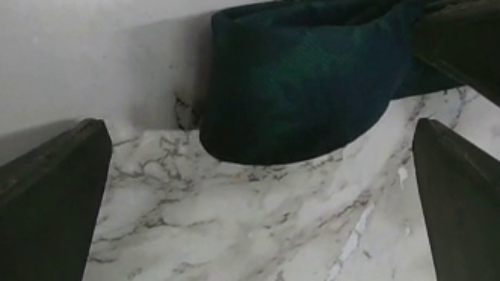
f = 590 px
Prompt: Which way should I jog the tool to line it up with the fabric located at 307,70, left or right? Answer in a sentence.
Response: The lateral correction needed for the fabric located at 307,70 is to the right.

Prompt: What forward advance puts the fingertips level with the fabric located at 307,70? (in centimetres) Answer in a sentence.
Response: The fingertips would draw level with the fabric located at 307,70 after a forward move of 1.7 centimeters.

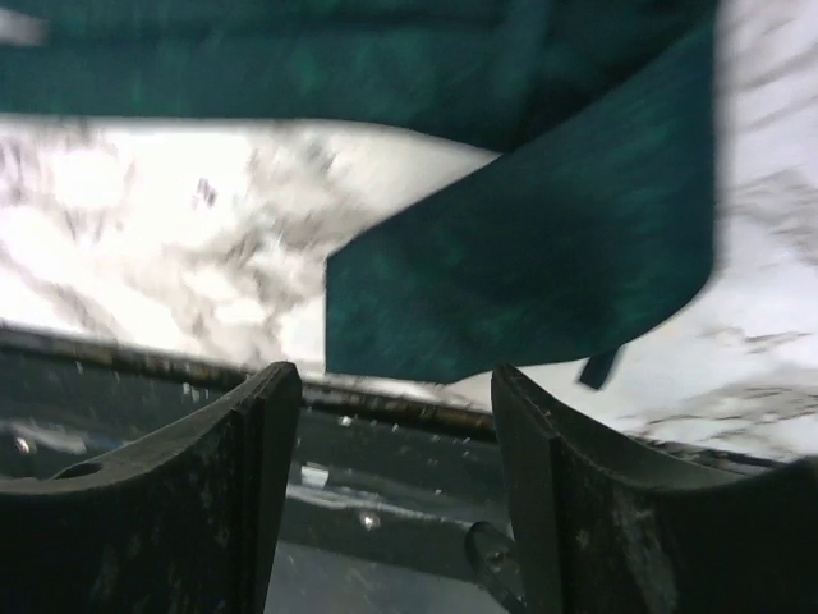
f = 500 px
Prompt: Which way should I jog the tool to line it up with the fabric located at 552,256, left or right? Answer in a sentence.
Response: The lateral correction needed for the fabric located at 552,256 is to the right.

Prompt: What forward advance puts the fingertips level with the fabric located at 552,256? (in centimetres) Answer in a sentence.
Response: The fingertips would draw level with the fabric located at 552,256 after a forward move of 3.5 centimeters.

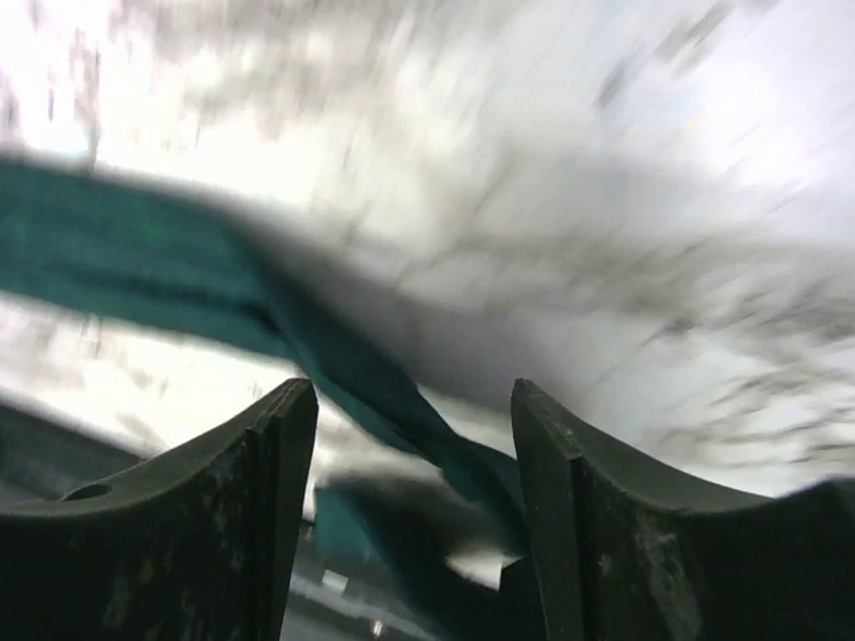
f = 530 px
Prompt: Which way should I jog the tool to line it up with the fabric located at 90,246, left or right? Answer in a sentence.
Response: The lateral correction needed for the fabric located at 90,246 is to the left.

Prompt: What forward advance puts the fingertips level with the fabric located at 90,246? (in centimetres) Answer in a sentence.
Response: The fingertips would draw level with the fabric located at 90,246 after a forward move of 8.7 centimeters.

